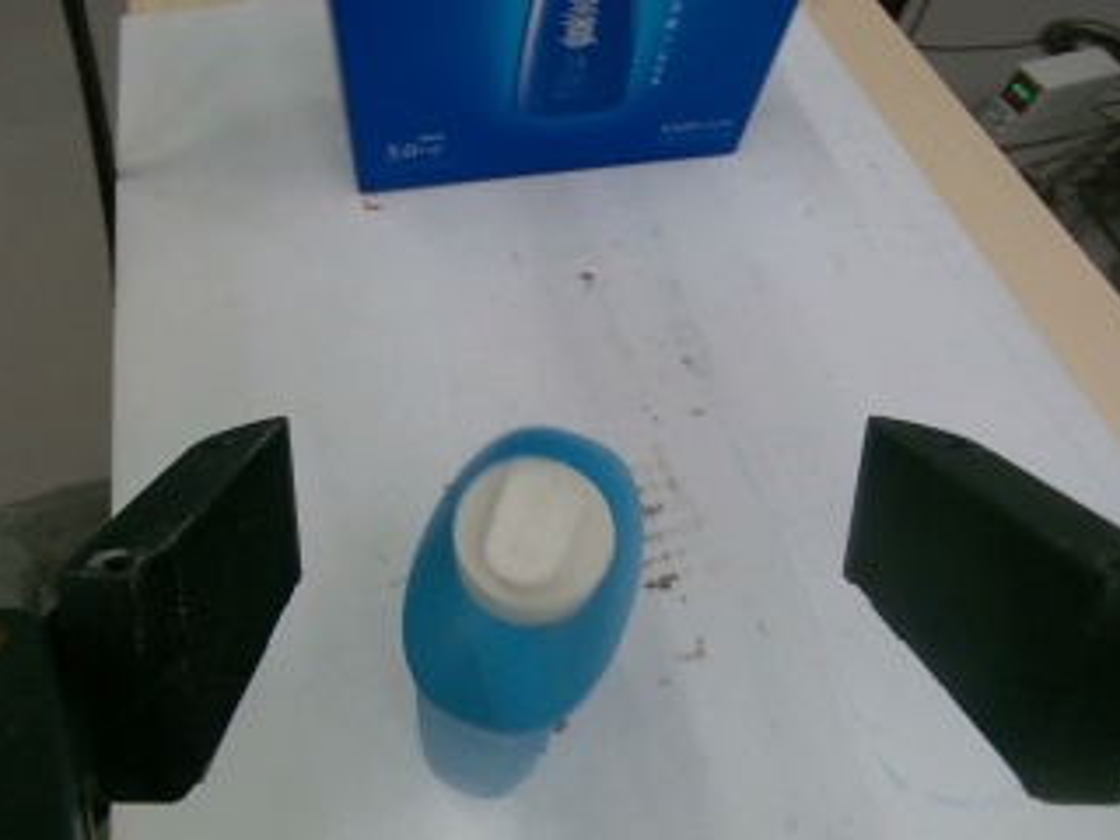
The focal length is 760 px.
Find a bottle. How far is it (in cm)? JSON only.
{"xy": [523, 607], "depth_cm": 14.4}
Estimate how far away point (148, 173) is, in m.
0.456
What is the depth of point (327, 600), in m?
0.332
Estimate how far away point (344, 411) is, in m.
0.380
